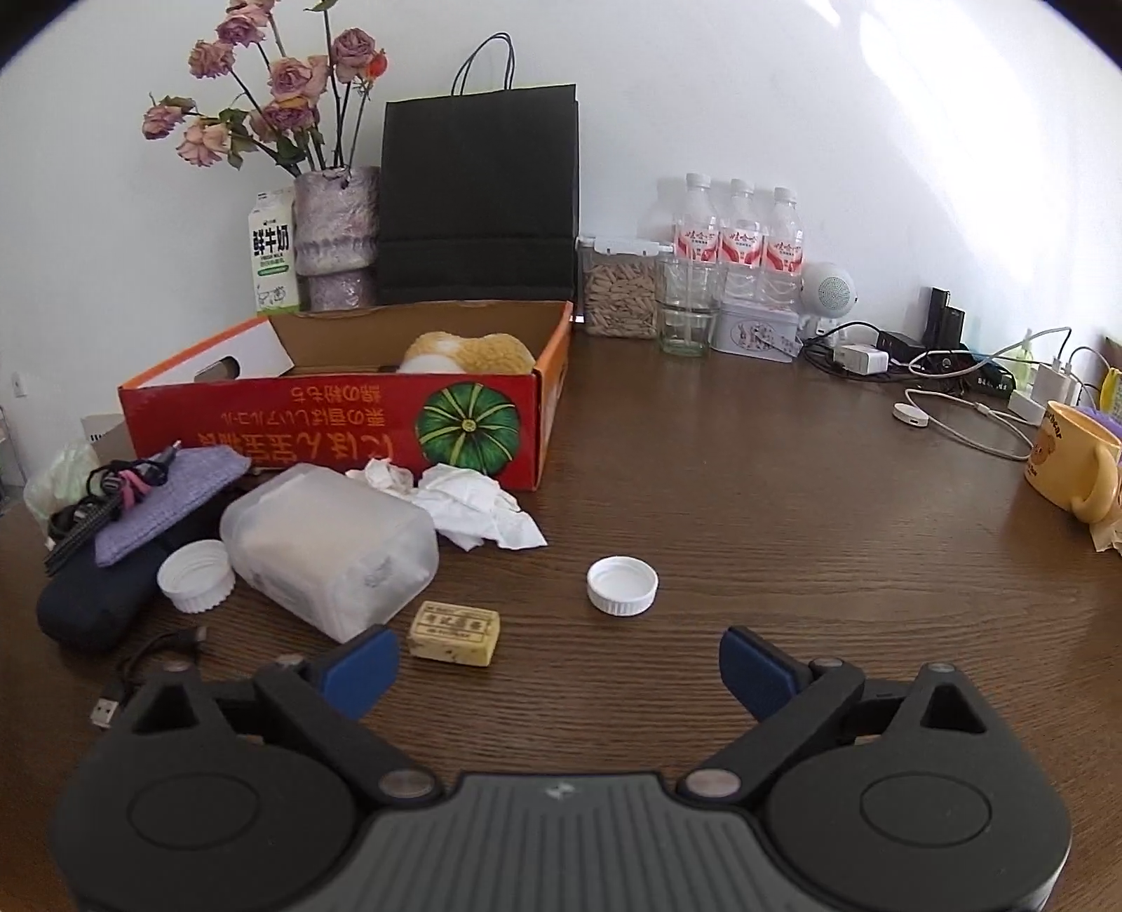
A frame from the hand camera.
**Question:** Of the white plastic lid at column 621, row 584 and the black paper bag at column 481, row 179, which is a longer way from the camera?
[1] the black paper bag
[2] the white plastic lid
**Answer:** [1]

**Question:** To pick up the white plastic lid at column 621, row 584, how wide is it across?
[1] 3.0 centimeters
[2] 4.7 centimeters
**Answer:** [1]

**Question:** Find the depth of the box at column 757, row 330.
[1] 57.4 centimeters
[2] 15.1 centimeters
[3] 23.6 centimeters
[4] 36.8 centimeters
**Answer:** [1]

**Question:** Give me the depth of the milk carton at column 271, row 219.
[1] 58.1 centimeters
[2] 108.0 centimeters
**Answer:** [1]

